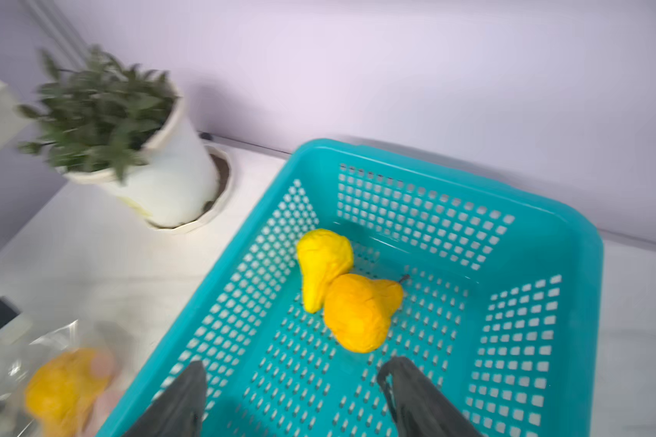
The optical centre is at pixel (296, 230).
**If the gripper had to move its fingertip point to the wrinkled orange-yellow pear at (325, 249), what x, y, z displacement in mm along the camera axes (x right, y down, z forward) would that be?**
(30, -28, 180)

